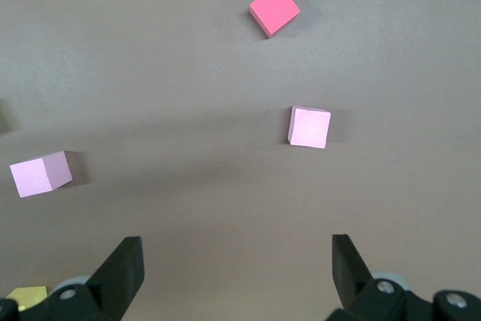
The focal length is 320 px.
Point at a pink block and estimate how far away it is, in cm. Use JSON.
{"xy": [309, 125], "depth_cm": 55.0}
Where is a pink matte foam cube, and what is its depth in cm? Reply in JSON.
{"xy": [273, 8], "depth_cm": 50.8}
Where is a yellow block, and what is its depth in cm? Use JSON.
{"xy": [29, 296], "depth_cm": 62.6}
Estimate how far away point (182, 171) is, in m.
0.620
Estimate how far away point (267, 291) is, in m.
0.656
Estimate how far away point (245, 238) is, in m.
0.639
